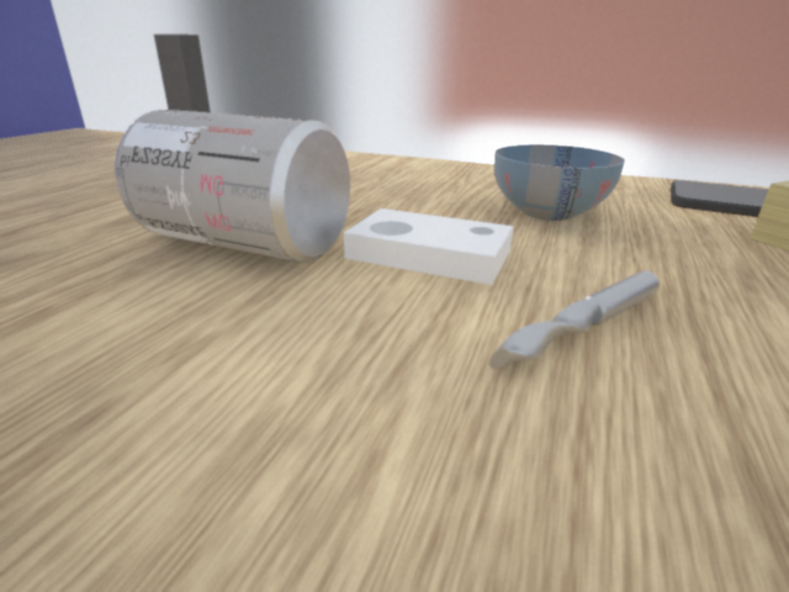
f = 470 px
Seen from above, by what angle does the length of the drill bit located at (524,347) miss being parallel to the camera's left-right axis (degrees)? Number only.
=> 38
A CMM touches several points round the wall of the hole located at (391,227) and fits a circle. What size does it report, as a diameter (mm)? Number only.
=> 25
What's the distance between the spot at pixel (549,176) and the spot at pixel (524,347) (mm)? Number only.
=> 163
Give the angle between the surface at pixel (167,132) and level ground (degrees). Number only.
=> 37
